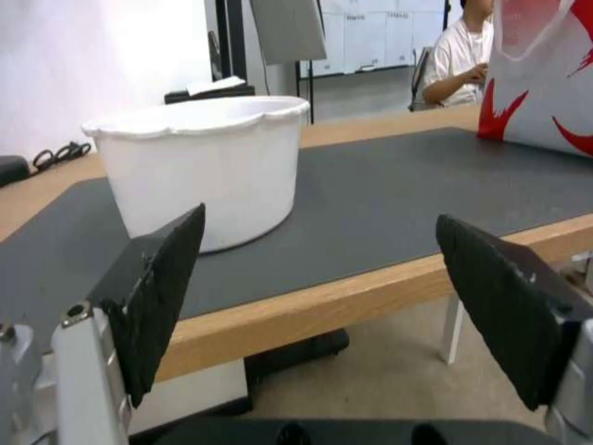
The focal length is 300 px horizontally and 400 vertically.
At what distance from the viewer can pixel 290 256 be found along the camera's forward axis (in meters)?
0.296

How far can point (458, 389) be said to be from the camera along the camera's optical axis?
1.139m

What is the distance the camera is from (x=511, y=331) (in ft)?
0.285

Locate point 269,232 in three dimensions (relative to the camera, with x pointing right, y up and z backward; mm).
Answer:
(-29, -7, -338)

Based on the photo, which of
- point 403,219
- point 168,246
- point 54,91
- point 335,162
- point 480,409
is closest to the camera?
point 168,246

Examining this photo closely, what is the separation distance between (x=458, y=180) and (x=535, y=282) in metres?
0.394

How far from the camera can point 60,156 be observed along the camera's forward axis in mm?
673

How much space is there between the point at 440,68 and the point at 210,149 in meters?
2.152

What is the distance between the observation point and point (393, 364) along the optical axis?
1.238 m

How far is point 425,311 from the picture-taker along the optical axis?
147.1cm

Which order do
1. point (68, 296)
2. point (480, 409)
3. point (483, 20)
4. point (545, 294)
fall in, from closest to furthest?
point (545, 294), point (68, 296), point (480, 409), point (483, 20)

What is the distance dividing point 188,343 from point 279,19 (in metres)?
1.895

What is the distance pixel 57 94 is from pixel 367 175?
74.9 cm

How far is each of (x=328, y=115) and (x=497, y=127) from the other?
2690 mm

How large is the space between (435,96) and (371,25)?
1261mm

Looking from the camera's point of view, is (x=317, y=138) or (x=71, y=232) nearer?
(x=71, y=232)

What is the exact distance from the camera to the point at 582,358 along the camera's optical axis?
69 mm

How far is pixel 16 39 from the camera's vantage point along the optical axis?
67.0cm

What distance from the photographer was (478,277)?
0.332 ft

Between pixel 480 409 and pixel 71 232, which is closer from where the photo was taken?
pixel 71 232

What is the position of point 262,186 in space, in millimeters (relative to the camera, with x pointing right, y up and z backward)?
(-34, 28, -304)

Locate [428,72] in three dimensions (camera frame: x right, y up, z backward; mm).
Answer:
(914, 781, -2050)

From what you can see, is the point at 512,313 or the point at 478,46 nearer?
the point at 512,313
